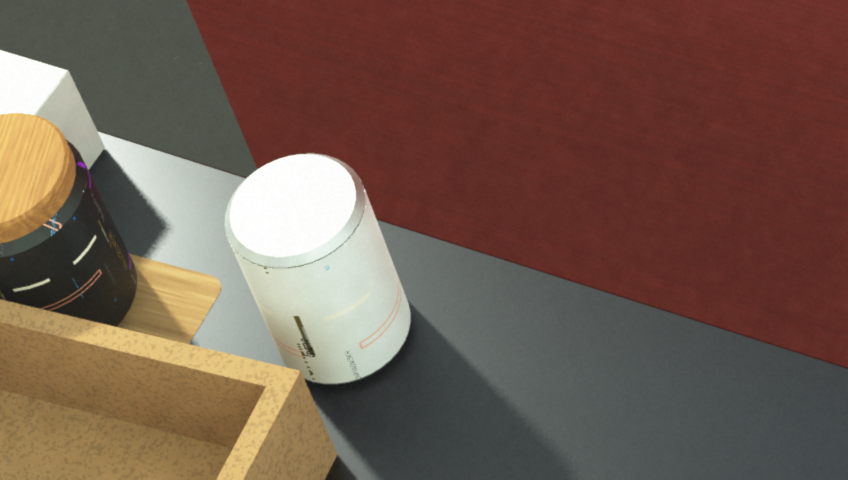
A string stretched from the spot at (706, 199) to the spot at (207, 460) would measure 0.6 metres.
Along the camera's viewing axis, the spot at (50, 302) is 1.6 metres out.
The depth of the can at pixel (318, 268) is 1.5 metres.
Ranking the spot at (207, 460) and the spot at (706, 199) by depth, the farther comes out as the spot at (706, 199).
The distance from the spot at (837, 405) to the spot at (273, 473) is 0.3 metres.
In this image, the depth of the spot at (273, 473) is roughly 1.5 metres.
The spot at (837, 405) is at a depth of 1.5 metres.
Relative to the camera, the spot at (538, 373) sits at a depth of 1.6 metres.
